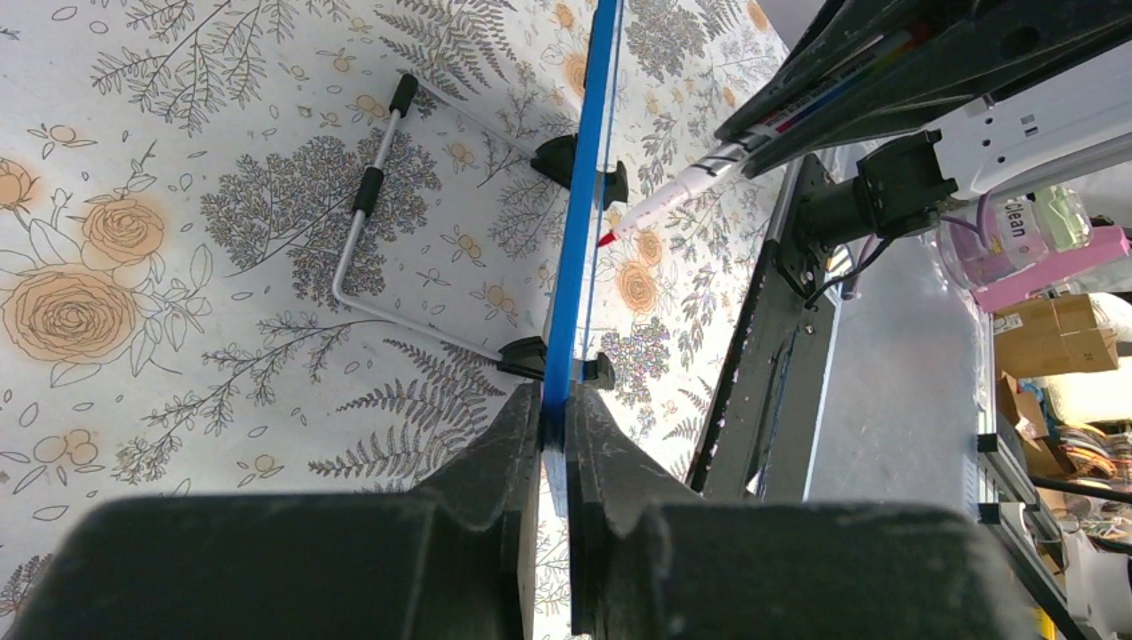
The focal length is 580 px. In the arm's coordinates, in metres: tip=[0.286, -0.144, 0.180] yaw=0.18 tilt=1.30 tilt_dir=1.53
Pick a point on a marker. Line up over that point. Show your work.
Marker: at (681, 190)
Going straight down, the gripper lands at: (351, 460)
Offset right in the image ≈ 0.042 m
Offset up in the image ≈ 0.076 m
Image right, in the arm's axes = (cos(yaw), sin(yaw)) = (cos(0.18), sin(0.18)) = (0.984, 0.179)
Image up, in the arm's axes = (-sin(yaw), cos(yaw)) = (-0.179, 0.984)
Move = offset right × image right + offset up × image up = 0.042 × (0.984, 0.179) + 0.076 × (-0.179, 0.984) = (0.028, 0.082) m
Target = tip + move = (0.286, -0.144) + (0.028, 0.082) = (0.314, -0.062) m
Distance to move = √(0.028² + 0.082²) = 0.087 m
Lined up already (within 0.02 m)? 0.087 ≥ 0.02, so no
